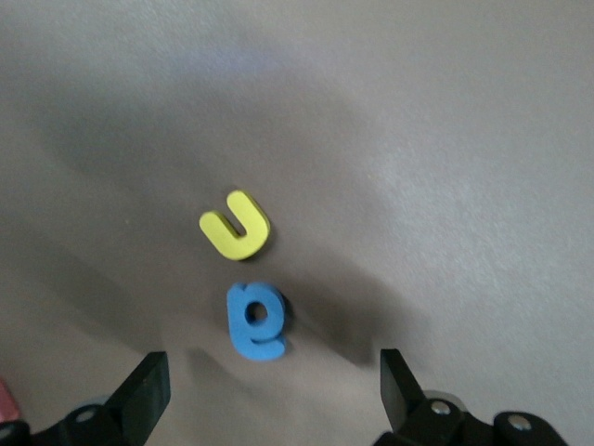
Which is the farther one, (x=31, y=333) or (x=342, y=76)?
(x=31, y=333)

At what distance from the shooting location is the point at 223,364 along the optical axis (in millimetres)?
162

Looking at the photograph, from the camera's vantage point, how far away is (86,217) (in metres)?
0.15

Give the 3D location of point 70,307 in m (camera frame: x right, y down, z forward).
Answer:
(-0.103, 0.037, 0.161)

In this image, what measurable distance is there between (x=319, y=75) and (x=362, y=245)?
0.07 m

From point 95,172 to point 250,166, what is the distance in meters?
0.07

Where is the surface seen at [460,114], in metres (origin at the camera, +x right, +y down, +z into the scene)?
(0.063, -0.043, 0.140)

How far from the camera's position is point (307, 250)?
0.15 m

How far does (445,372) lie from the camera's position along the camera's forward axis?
15.8cm

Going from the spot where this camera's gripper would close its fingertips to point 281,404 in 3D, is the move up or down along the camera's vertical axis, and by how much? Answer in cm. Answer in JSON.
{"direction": "down", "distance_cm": 2.3}

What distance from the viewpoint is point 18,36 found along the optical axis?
142 mm

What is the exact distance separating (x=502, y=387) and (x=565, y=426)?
3.4cm

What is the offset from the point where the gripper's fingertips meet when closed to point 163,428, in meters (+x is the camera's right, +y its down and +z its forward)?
(-0.053, 0.037, 0.005)

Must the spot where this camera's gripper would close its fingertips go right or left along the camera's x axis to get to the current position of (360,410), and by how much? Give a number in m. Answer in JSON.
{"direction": "right", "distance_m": 0.039}

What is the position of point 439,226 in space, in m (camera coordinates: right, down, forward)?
(0.058, 0.001, 0.147)

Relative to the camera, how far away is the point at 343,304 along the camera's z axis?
6.09 inches

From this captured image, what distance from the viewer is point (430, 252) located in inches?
5.87

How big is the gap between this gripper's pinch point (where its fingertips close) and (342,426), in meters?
0.05

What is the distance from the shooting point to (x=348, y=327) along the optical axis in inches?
6.15

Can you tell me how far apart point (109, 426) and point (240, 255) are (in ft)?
0.23

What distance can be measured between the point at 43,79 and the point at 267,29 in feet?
0.31

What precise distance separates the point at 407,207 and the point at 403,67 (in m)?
0.06

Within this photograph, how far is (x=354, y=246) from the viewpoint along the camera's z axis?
0.493ft

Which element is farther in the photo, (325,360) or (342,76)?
(325,360)
